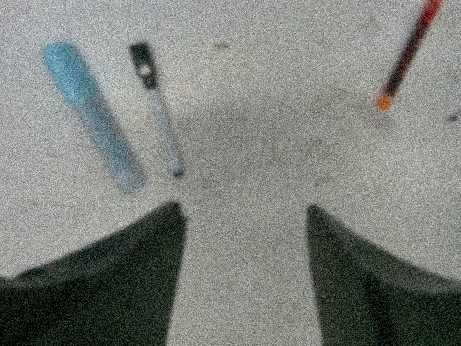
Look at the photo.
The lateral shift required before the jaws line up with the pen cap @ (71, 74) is 5.0 inches left.
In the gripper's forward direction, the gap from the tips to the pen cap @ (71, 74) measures 4.8 inches.
